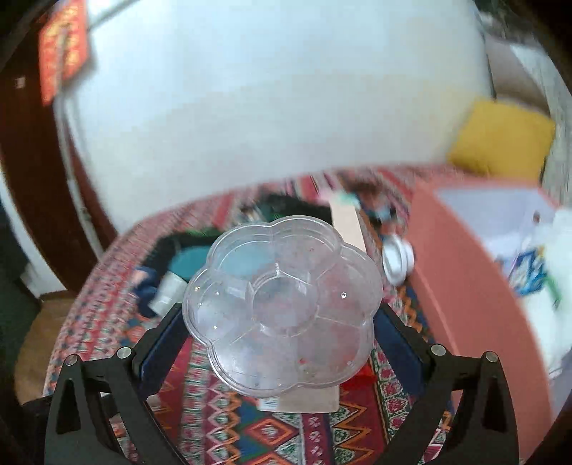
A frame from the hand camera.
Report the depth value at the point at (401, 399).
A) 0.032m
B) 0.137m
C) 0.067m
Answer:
B
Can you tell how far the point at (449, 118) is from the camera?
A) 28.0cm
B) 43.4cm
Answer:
B
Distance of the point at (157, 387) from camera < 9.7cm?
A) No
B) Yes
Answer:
B
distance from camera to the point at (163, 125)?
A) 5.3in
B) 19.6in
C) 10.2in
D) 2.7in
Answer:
B
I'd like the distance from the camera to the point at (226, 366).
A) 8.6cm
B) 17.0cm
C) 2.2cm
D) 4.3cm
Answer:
A
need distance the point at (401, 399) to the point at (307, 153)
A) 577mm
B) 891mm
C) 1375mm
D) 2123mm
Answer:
A
